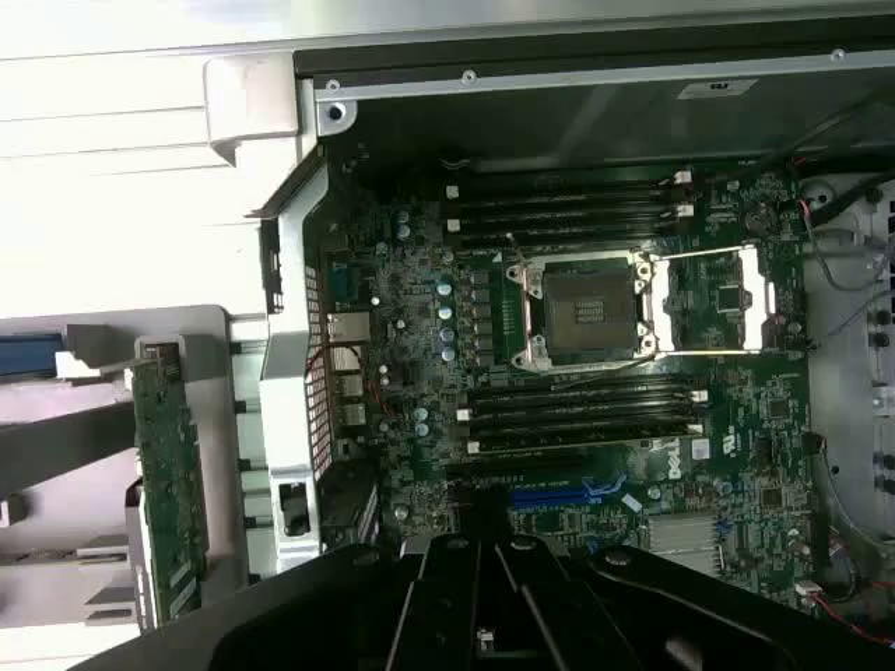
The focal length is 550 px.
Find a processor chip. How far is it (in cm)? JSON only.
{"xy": [589, 306], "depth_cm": 35.1}
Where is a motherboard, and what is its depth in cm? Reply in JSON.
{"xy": [567, 357], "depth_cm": 35.2}
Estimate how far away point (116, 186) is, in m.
0.364
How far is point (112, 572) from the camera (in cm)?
36.4
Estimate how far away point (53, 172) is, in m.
0.364
